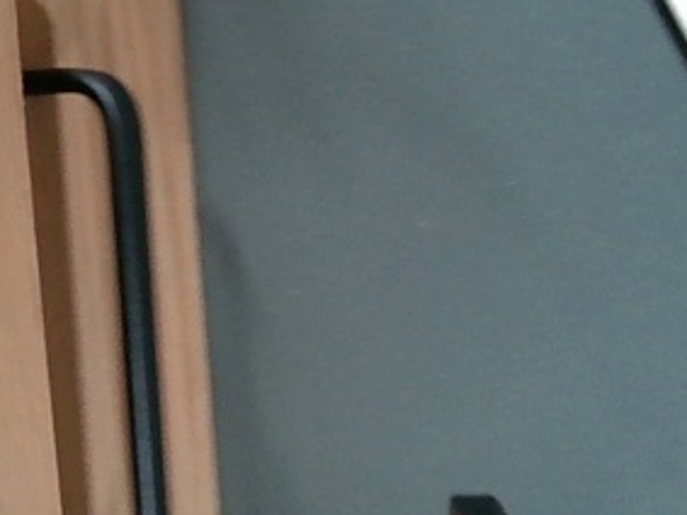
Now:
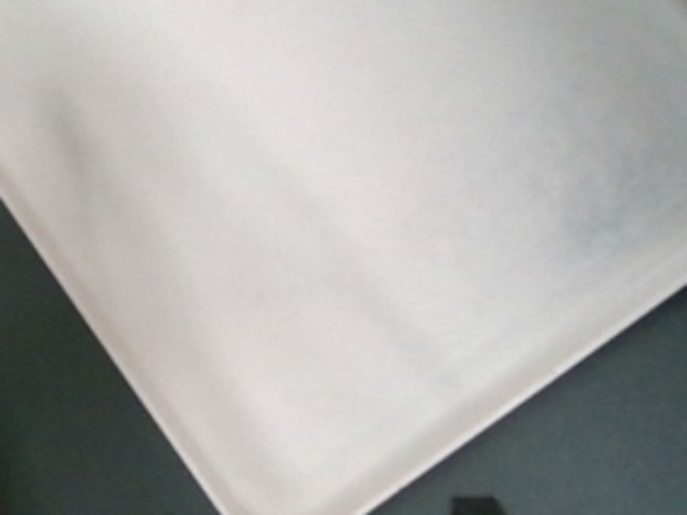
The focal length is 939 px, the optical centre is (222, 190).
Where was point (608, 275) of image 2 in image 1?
out of view
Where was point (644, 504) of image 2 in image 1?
out of view
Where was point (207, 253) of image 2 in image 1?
out of view
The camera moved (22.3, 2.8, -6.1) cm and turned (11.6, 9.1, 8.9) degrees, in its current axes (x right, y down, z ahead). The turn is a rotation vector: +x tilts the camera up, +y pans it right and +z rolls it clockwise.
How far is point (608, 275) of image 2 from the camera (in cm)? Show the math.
Match in image 1: out of view, so can't triangulate
Estimated depth ≈ 35.8 cm
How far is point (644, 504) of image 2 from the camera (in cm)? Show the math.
Match in image 1: out of view, so can't triangulate
Estimated depth ≈ 35.2 cm
